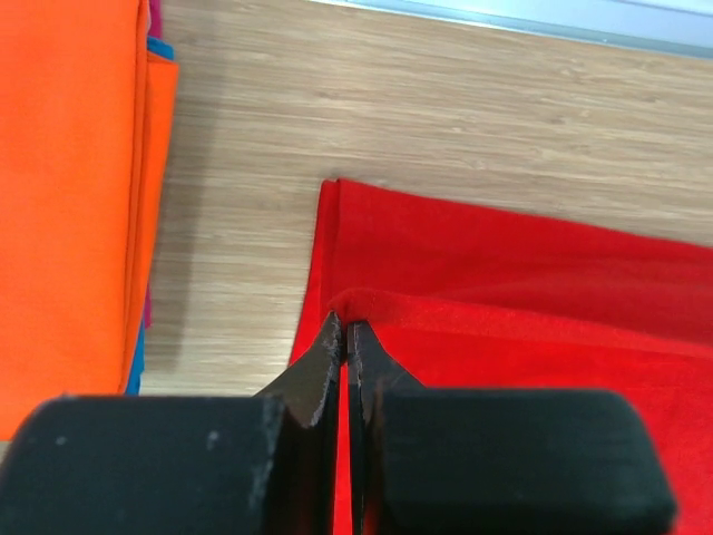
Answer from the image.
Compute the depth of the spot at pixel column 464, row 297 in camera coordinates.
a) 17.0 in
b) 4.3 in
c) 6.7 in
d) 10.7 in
d
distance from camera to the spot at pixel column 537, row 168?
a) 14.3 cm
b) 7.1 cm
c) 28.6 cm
c
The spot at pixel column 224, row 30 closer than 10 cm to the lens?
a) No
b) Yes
a
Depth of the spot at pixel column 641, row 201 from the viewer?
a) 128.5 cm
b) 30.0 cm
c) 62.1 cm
b
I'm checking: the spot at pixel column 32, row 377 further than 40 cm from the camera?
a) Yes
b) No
b
